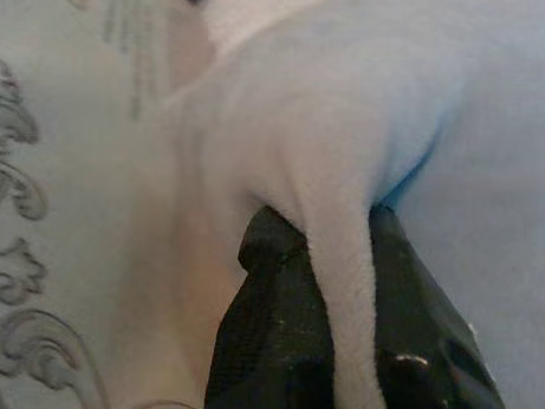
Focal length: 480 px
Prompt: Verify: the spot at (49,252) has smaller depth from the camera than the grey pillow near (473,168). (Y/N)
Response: N

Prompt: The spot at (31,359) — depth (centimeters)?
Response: 16.2cm

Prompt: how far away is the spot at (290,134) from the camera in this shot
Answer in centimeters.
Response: 8.4cm

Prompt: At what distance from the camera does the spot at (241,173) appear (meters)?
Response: 0.093m

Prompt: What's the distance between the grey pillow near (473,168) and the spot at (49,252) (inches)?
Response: 6.3in

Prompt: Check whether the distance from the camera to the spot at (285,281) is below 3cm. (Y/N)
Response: N

